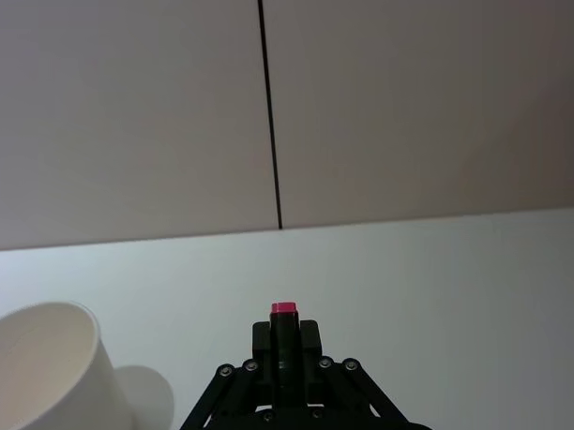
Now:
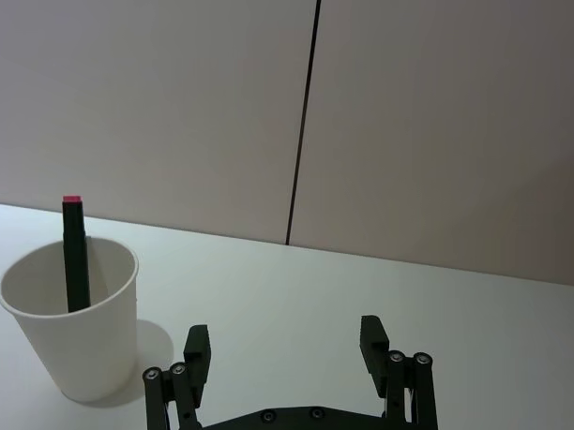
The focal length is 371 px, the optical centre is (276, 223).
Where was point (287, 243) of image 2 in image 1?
[280, 227]
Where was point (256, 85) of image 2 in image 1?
[205, 64]
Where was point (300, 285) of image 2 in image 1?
[304, 274]
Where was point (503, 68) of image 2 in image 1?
out of view
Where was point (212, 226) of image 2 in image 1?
[195, 228]
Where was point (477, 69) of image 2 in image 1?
out of view
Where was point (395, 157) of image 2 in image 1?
[380, 113]
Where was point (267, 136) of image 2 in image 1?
[231, 119]
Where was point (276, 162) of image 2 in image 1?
[248, 146]
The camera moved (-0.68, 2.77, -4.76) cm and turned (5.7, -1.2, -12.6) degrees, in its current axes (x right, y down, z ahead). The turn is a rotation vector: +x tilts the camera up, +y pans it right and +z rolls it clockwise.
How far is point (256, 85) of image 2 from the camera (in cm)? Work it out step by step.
Same point in image 1: (205, 64)
Lens distortion: small
Without the rotation = (205, 64) rotated by (-5.7, 1.2, 12.6) degrees = (246, 96)
Parallax in y = 96 - 85 = 11 px
Pixels from centre = 96 - 223 = -127 px
Depth = (focal length · move down - pixels from centre · move ahead) / parallax = (371 · 2.77 - (-127) · (-4.76)) / 11 = (1027.67 - 604.52) / 11 = 423.15 / 11 = 38.5 cm
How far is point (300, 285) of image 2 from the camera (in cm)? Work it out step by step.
Same point in image 1: (304, 274)
Lens distortion: small
Without the rotation = (304, 274) rotated by (-5.7, 1.2, 12.6) degrees = (296, 318)
Parallax in y = 318 - 285 = 33 px
Pixels from centre = 318 - 223 = 95 px
Depth = (focal length · move down - pixels from centre · move ahead) / parallax = (371 · 2.77 - 95 · (-4.76)) / 33 = (1027.67 - (-452.2)) / 33 = 1479.87 / 33 = 44.8 cm
